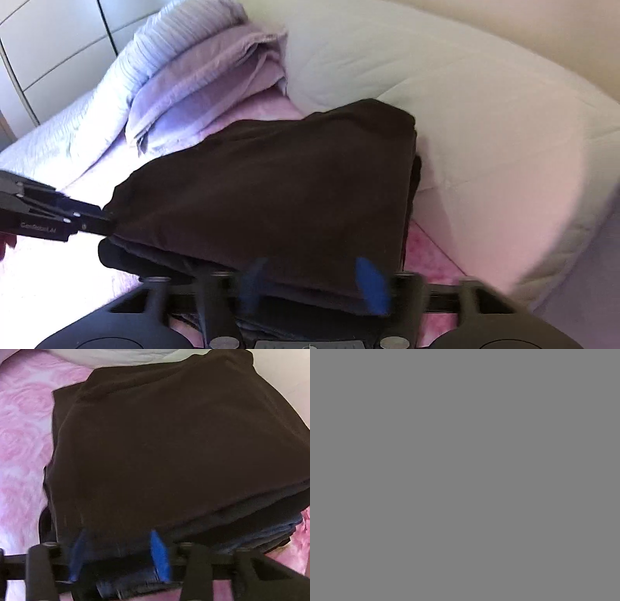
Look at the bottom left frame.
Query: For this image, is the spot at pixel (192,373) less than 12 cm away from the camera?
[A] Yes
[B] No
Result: [B]
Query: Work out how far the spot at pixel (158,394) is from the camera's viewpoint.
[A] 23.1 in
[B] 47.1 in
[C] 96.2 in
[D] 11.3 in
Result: [D]
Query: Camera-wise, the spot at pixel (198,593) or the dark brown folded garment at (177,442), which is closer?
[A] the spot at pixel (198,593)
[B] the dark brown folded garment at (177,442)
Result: [A]
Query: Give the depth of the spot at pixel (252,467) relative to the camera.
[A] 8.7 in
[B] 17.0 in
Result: [A]
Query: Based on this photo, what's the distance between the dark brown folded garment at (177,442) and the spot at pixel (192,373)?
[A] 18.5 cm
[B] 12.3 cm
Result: [B]
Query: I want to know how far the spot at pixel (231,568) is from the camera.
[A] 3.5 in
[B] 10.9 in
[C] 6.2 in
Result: [A]
